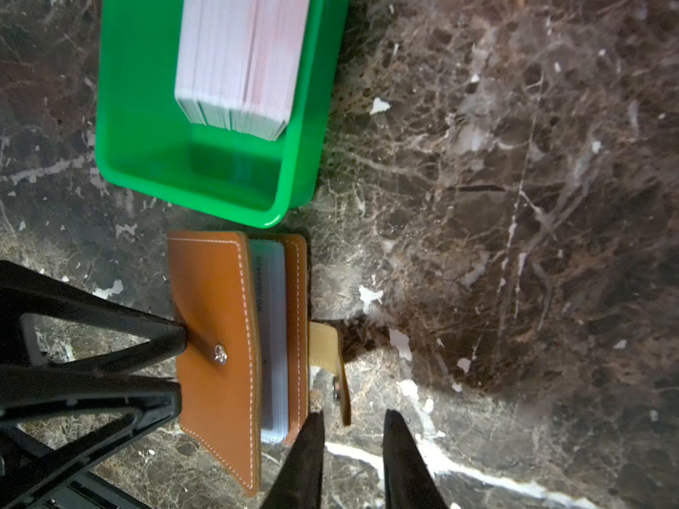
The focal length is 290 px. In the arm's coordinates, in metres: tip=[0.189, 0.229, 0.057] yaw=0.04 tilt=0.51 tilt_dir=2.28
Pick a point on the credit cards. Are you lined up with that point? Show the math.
Credit cards: at (238, 66)
Spot straight below the gripper: (379, 369)
Offset right in the picture ≈ -0.036 m
Offset up in the picture ≈ 0.112 m
Picture right, in the arm's axes = (cos(yaw), sin(yaw)) = (cos(0.04), sin(0.04)) = (0.999, 0.040)
Picture up, in the arm's axes = (-sin(yaw), cos(yaw)) = (-0.040, 0.999)
Move = offset right × picture right + offset up × picture up = -0.036 × (0.999, 0.040) + 0.112 × (-0.040, 0.999) = (-0.040, 0.110) m
Target = tip + move = (0.189, 0.229) + (-0.040, 0.110) = (0.149, 0.339) m
Length of the move = √((-0.040)² + 0.110²) = 0.117 m
Lined up (within 0.02 m)? 0.117 ≥ 0.02, so no
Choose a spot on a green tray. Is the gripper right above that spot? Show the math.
Green tray: at (136, 132)
Spot straight below the gripper: (379, 369)
Offset right in the picture ≈ -0.105 m
Offset up in the picture ≈ 0.105 m
Picture right, in the arm's axes = (cos(yaw), sin(yaw)) = (cos(0.04), sin(0.04)) = (0.999, 0.040)
Picture up, in the arm's axes = (-sin(yaw), cos(yaw)) = (-0.040, 0.999)
Move = offset right × picture right + offset up × picture up = -0.105 × (0.999, 0.040) + 0.105 × (-0.040, 0.999) = (-0.109, 0.101) m
Target = tip + move = (0.189, 0.229) + (-0.109, 0.101) = (0.080, 0.330) m
Length of the move = √((-0.109)² + 0.101²) = 0.149 m
Lined up (within 0.02 m)? 0.149 ≥ 0.02, so no
